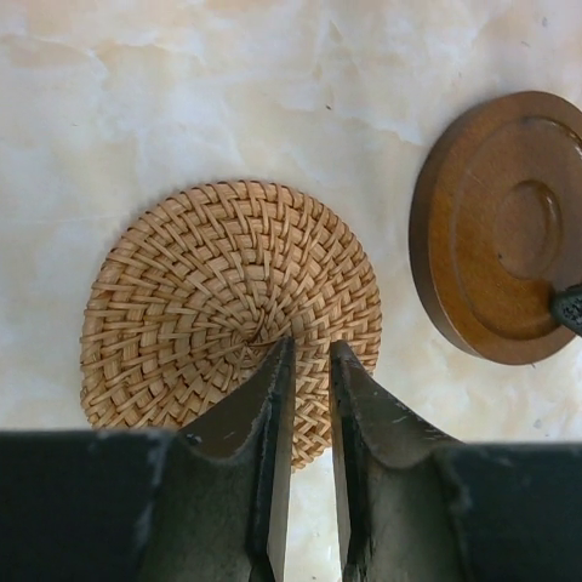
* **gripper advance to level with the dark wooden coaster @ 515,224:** 6.1 cm.
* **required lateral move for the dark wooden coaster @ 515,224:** Right.
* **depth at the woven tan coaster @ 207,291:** 14.1 cm.
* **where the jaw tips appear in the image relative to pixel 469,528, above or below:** Above.
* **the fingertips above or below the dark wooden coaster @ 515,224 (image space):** Below.
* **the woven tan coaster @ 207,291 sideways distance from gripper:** Left by 3.1 cm.
